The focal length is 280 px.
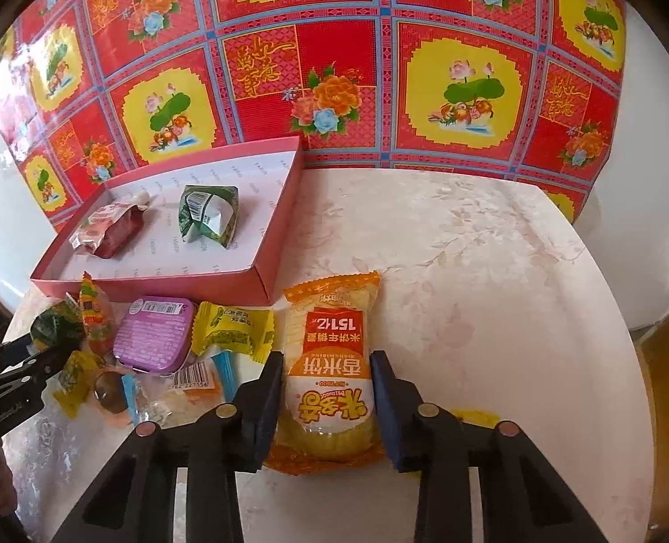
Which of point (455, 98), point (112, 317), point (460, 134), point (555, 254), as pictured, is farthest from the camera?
point (460, 134)

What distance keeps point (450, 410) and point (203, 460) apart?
0.103 m

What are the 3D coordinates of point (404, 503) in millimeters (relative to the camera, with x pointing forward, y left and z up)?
(80, -30, -94)

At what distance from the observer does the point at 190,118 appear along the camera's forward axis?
216mm

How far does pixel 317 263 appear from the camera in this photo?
0.171 m

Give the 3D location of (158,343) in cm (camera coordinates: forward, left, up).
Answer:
(11.9, 9.2, -3.7)

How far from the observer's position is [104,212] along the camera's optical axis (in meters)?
0.192

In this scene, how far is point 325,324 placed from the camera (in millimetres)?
117

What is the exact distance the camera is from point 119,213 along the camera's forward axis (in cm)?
18.7

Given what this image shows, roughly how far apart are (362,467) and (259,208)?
0.192 meters

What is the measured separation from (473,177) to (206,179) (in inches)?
10.74

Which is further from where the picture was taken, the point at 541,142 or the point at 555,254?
the point at 541,142

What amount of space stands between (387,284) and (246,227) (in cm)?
11.3

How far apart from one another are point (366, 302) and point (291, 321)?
3.6cm

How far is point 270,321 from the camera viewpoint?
137mm

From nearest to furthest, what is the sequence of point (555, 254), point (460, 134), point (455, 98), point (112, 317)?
point (112, 317) < point (555, 254) < point (455, 98) < point (460, 134)

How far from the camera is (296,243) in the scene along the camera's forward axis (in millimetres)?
186

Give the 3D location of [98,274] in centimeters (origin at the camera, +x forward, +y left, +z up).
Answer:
(18.2, 21.4, 0.2)

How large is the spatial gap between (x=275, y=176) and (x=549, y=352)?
0.836ft

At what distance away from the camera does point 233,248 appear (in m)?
0.183

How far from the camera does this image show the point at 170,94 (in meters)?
0.192

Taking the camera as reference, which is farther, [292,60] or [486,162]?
[486,162]
